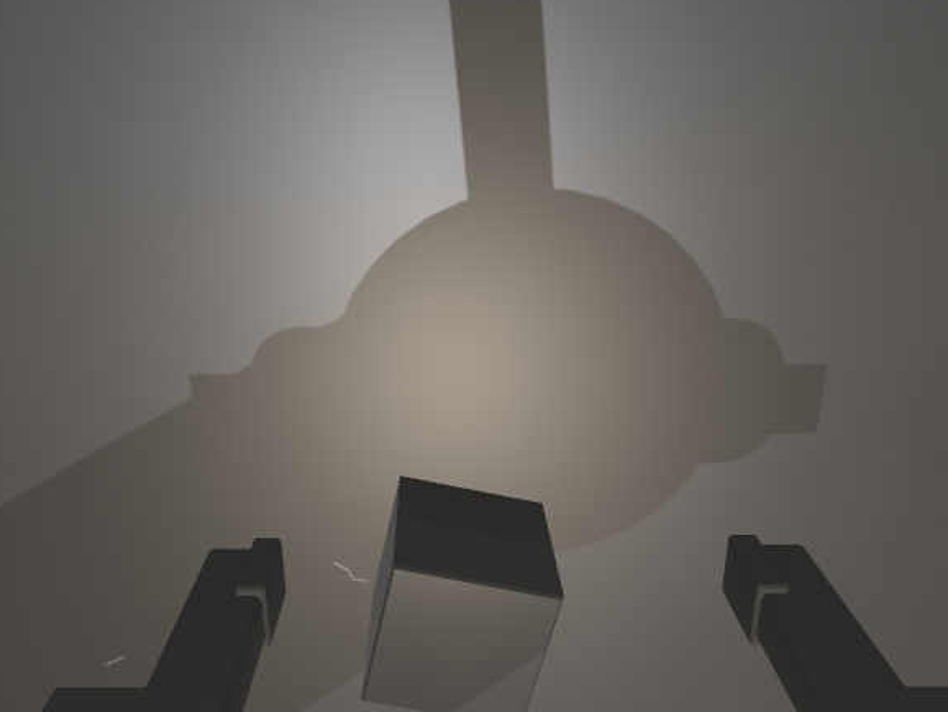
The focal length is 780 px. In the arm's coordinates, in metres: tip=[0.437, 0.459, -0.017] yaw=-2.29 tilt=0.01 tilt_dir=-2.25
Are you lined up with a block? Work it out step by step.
Block: at (461, 601)
Spot straight below the gripper: (483, 416)
Error right in the image ≈ -0.008 m
Error up in the image ≈ -0.028 m
Image right, in the arm's axes = (cos(yaw), sin(yaw)) = (cos(-2.29), sin(-2.29)) = (-0.659, -0.752)
Image up, in the arm's axes = (-sin(yaw), cos(yaw)) = (0.752, -0.659)
Move = error right * image right + error up * image up = -0.008 * (-0.659, -0.752) + (-0.028) * (0.752, -0.659) = (-0.016, 0.024) m
New position = tip + move = (0.437, 0.459) + (-0.016, 0.024) = (0.421, 0.483) m
Distance to move = sqrt((-0.016)^2 + 0.024^2) = 0.029 m
Lined up (within 0.02 m)? 0.029 >= 0.02, so no
